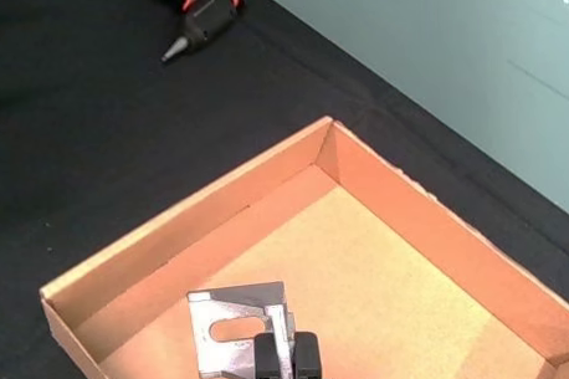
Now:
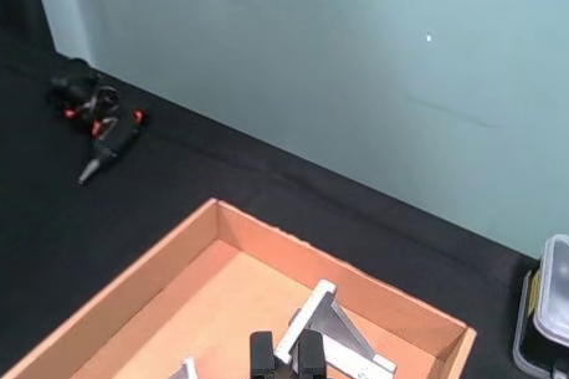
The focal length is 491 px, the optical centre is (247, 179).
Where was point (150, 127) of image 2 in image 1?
[245, 18]
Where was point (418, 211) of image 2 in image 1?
[532, 191]
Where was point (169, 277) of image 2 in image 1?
[259, 194]
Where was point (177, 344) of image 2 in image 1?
[261, 273]
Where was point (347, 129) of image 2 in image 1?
[426, 82]
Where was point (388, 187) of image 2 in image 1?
hidden
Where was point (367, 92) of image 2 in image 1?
[465, 46]
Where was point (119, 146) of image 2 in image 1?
[213, 29]
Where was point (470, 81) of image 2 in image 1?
out of view
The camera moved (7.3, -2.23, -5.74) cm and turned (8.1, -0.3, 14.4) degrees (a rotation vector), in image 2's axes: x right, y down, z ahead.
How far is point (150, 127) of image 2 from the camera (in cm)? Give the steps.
Same point in image 1: (245, 18)
Lens distortion: small
Without the rotation = (245, 18) rotated by (-8.1, 0.3, -14.4) degrees = (217, 96)
Parallax in x = 217 - 150 = 67 px
Pixels from centre = 217 - 247 = -30 px
Depth = (focal length * move right - pixels from centre * move ahead) / parallax = (491 * 7.3 - (-30) * (-5.74)) / 67 = (3584.3 - 172.2) / 67 = 3412.1 / 67 = 50.9 cm
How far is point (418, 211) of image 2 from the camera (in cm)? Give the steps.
Same point in image 1: (532, 191)
Lens distortion: small
Without the rotation = (532, 191) rotated by (-8.1, 0.3, -14.4) degrees = (539, 188)
Parallax in x = 539 - 418 = 121 px
Pixels from centre = 539 - 247 = 292 px
Depth = (focal length * move right - pixels from centre * move ahead) / parallax = (491 * 7.3 - 292 * (-5.74)) / 121 = (3584.3 - (-1676.08)) / 121 = 5260.38 / 121 = 43.5 cm
